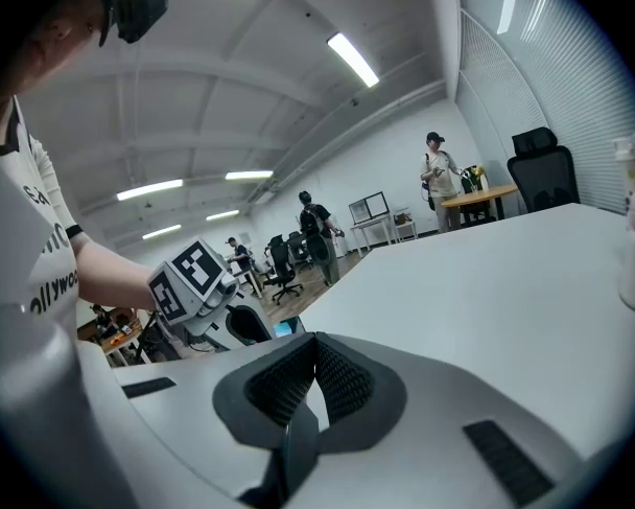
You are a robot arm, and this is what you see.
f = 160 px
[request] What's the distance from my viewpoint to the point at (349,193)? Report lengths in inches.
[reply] about 150.0 in
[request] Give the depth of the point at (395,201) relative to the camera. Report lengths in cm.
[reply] about 320.3 cm
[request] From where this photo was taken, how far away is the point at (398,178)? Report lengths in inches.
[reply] about 117.7 in
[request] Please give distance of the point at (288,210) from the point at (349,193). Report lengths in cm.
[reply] about 230.5 cm
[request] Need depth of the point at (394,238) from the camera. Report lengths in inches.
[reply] about 132.8 in
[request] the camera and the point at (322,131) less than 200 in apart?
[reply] yes
